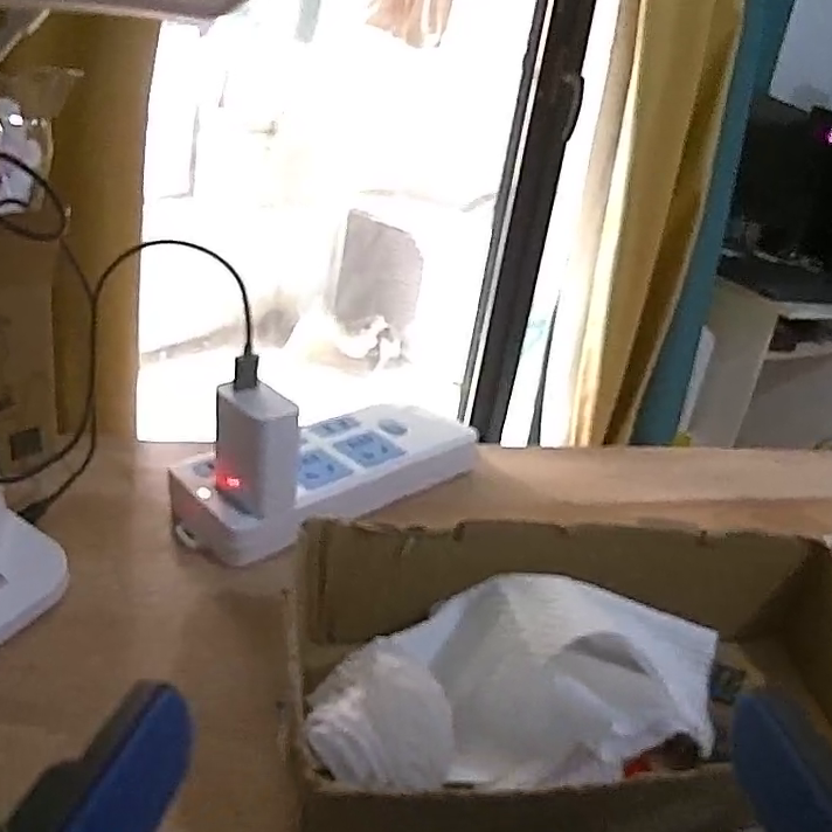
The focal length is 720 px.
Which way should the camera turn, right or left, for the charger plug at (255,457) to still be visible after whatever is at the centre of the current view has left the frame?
Left
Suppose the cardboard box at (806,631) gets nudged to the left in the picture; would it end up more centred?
Yes
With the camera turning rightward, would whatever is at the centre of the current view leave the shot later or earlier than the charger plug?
Later
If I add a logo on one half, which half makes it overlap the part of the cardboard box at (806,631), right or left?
Right
